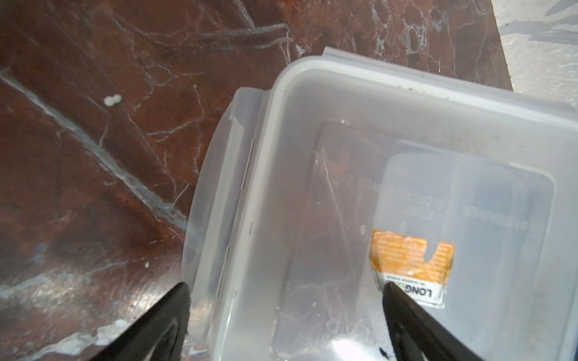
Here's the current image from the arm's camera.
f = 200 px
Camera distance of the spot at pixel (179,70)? 10.5 cm
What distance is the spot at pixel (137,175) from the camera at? 10.1 cm
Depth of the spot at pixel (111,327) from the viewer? 10.2 cm
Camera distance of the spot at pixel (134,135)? 9.8 cm
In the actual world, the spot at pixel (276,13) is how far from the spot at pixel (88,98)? 11.1 cm
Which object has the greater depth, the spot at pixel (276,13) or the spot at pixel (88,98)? The spot at pixel (276,13)
